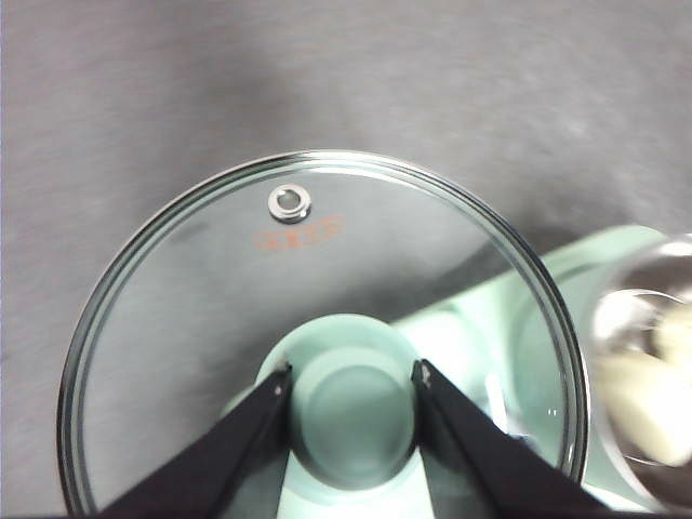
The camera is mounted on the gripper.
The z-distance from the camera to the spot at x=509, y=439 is 8.4 centimeters.
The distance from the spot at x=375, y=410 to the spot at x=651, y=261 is 23.9 centimeters.
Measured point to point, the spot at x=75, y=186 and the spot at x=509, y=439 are 39.3 centimeters apart.
